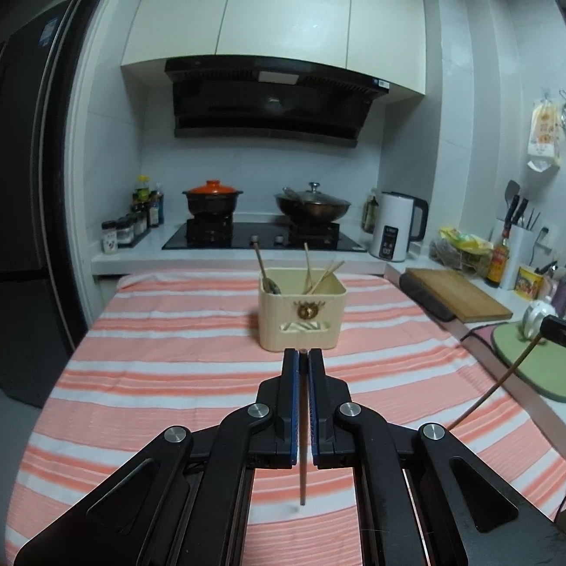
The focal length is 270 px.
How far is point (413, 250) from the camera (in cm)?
107.7
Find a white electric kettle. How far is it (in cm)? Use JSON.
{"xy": [393, 234], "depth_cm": 88.8}
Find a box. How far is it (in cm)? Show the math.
Pixel: (294, 319)
Endpoints: (258, 309), (343, 309)
Span in the image = 343 - 258 = 85 px
Real span ≈ 15.9 cm
Distance = focal length * real span / span in the image = 270 * 15.9 / 85 = 50.5 cm
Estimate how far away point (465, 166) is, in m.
0.91
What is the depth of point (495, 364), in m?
0.44
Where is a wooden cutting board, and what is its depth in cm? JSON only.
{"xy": [449, 285], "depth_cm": 71.6}
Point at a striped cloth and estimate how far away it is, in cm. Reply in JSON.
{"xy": [173, 352], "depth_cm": 46.5}
